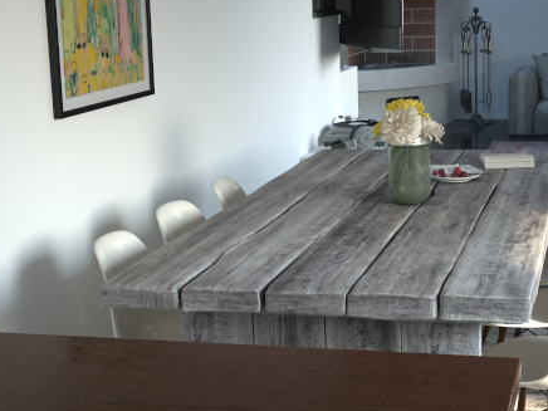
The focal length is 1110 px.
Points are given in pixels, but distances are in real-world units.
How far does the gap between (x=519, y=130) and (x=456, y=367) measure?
9.28 m

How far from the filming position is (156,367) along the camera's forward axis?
1.93 m

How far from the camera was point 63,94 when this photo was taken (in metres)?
3.82

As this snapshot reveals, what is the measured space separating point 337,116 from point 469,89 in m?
4.87

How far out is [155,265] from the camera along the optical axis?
3.17 m

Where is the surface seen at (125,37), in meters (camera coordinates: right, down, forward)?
(-0.56, -0.64, 4.27)

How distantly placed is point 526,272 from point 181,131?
7.57 ft

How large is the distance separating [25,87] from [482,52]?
8.89 m

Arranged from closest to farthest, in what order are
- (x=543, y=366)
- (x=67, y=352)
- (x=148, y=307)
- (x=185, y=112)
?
(x=67, y=352) < (x=148, y=307) < (x=543, y=366) < (x=185, y=112)

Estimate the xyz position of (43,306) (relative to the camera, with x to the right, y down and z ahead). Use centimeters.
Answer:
(-76, 33, 377)

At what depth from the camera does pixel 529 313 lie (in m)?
2.71

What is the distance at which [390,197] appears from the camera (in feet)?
13.1

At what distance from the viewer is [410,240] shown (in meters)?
3.35

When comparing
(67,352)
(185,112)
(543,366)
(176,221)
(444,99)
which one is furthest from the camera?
(444,99)

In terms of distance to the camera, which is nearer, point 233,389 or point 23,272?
point 233,389

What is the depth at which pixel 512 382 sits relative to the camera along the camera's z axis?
5.84 ft

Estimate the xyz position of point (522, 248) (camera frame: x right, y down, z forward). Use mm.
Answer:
(719, 124, 3193)

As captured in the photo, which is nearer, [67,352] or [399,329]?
[67,352]

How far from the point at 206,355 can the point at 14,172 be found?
69.8 inches

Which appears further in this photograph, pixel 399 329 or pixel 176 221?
pixel 176 221

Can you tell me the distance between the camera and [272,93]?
20.3 feet

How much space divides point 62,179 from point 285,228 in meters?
0.83

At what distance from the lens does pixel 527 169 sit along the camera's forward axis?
447 cm
